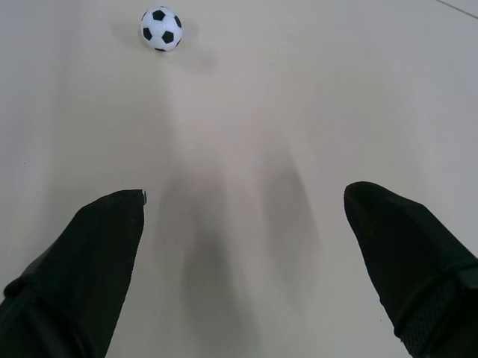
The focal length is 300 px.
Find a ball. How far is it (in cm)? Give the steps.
Pixel: (160, 29)
Edge pixels: (140, 29), (182, 29)
Size in the image = 182 - 140 = 42 px
True size ≈ 2.2 cm
Distance = focal length * true size / size in the image = 300 * 2.2 / 42 = 15.7 cm
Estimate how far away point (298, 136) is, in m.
0.16
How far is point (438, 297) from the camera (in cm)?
6.0
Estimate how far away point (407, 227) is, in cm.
6.8
